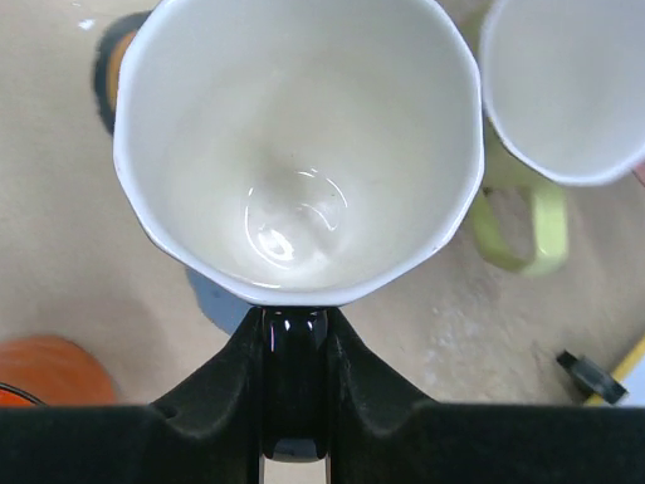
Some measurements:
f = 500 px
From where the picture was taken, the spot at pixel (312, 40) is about 13.4 centimetres away.
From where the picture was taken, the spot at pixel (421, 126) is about 12.9 centimetres away.
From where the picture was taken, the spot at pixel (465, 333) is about 31.1 centimetres away.
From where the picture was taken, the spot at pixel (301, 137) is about 15.9 centimetres away.
